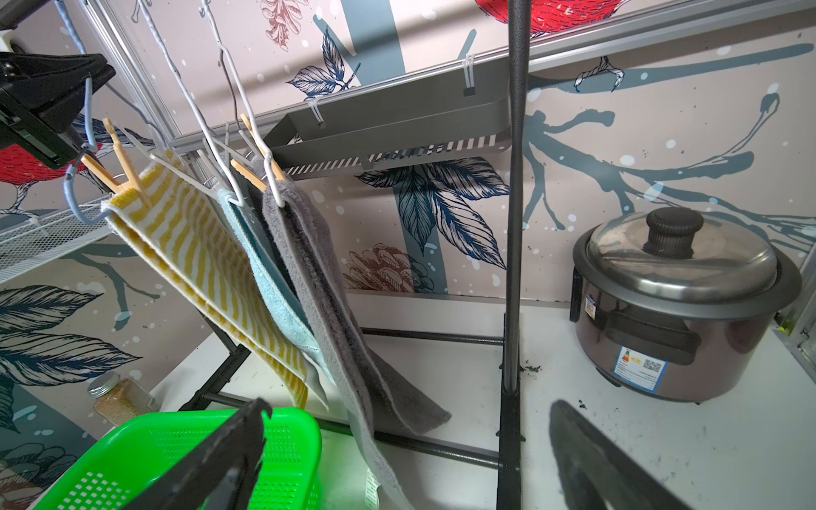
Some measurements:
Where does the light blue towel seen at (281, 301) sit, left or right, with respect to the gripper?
Left
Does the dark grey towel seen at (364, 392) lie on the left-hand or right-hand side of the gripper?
Left
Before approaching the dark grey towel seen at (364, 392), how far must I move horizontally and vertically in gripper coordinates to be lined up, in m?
Left: 0.040 m and down: 0.137 m
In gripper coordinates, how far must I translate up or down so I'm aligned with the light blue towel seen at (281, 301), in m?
Down: 0.069 m
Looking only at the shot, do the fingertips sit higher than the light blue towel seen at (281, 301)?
No
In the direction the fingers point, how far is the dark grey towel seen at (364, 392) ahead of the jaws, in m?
0.119 m
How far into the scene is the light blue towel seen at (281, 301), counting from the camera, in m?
0.264 m
